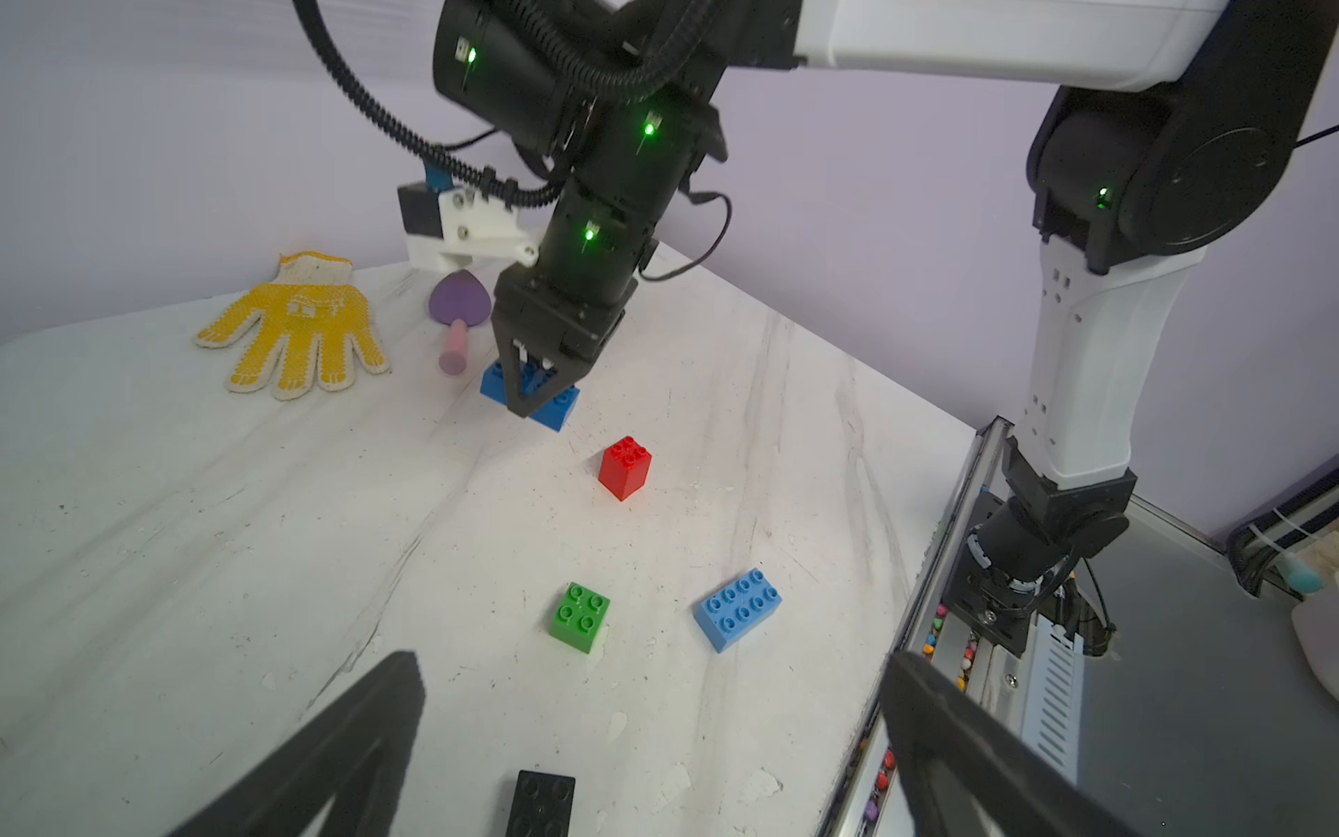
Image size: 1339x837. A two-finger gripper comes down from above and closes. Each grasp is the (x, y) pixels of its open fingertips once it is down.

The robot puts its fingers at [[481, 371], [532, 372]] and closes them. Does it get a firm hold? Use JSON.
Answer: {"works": false, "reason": "misses"}

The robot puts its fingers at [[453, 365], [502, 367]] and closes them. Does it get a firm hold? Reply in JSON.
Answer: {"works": false, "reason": "finger_hits_object"}

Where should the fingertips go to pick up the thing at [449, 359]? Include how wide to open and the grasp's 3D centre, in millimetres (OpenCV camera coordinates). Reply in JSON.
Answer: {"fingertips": [[439, 342], [478, 377]], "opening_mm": 69, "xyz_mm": [-219, -53, 509]}

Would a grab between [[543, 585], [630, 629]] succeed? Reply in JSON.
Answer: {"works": true}

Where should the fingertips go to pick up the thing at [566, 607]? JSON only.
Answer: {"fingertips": [[547, 605], [613, 637]]}

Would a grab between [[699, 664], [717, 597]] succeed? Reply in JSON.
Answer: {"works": false, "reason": "finger_hits_object"}

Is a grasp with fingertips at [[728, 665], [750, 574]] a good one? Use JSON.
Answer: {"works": false, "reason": "blocked"}

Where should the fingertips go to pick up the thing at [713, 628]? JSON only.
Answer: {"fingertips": [[716, 582], [761, 644]]}

